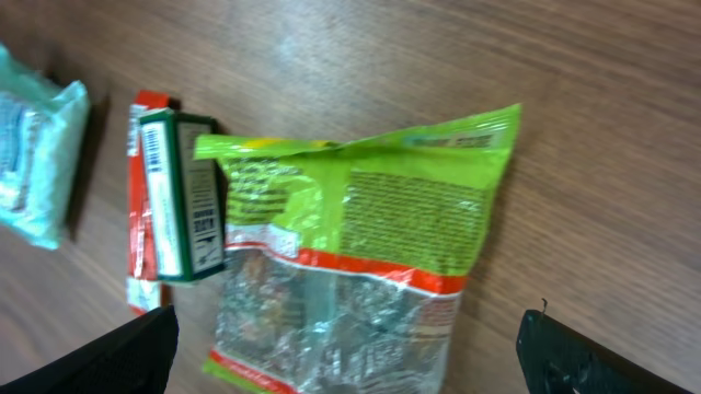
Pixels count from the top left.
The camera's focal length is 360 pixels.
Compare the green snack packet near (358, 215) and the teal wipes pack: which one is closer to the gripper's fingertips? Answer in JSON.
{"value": "green snack packet"}

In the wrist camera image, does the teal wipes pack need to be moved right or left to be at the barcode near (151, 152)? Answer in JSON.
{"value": "right"}

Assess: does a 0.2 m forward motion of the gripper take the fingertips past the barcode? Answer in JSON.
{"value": true}

